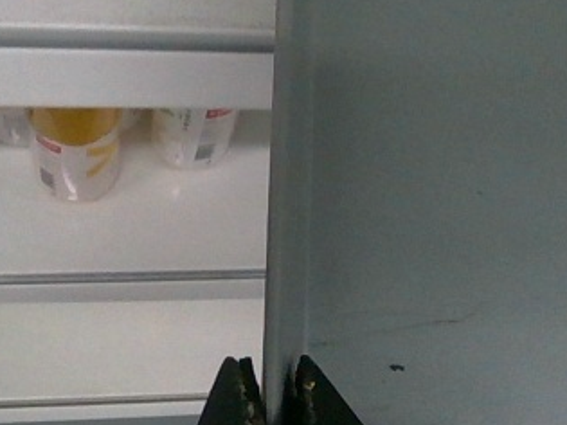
**Question:** Let me know the depth of the tray located at [504, 134].
**Answer:** 124 millimeters

**Question:** How far is pixel [342, 418] from where the picture was taken?
**Answer:** 84 millimeters

**Question:** Between pixel [431, 137] and pixel [54, 56], which is nearer the lens?
**Answer:** pixel [431, 137]

**Question:** depth check: pixel [456, 128] vs pixel [45, 29], which is farther
**Answer:** pixel [45, 29]

**Question:** how far away is pixel [535, 189] from the camera in this shot
**Answer:** 121 millimeters

